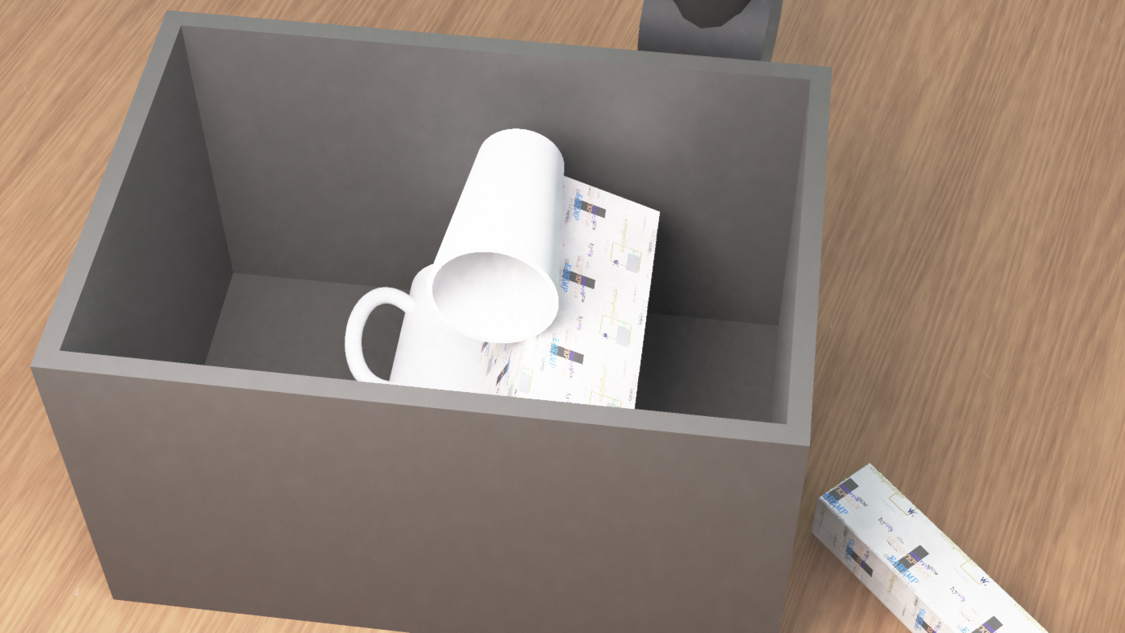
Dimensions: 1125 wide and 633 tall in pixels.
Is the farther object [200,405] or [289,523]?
[289,523]

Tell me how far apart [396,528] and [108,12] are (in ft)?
1.94

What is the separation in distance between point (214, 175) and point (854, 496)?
436 mm

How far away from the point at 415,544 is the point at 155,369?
0.17 meters

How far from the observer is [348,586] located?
106.6cm

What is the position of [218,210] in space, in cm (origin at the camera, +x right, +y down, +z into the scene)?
(-21.7, -6.7, 121.3)

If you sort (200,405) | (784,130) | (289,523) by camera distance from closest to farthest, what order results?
(200,405)
(289,523)
(784,130)

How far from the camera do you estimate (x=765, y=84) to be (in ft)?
3.52

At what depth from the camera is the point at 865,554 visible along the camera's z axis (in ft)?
3.60

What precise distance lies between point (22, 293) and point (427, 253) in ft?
0.89

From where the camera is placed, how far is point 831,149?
52.65 inches

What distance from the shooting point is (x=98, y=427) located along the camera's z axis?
38.40 inches

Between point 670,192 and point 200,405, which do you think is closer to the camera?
point 200,405

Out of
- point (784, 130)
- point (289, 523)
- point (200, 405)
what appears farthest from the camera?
point (784, 130)

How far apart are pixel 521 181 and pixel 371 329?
0.744 ft

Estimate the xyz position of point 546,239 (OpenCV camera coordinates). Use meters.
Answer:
(-0.008, -0.041, 1.027)

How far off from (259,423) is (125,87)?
0.50 m

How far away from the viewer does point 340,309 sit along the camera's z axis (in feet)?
4.08

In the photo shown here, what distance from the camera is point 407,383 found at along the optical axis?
44.40 inches

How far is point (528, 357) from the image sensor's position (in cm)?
103.8

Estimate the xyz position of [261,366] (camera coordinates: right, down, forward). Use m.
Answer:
(-0.190, 0.032, 1.215)

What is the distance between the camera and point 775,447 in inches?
35.98
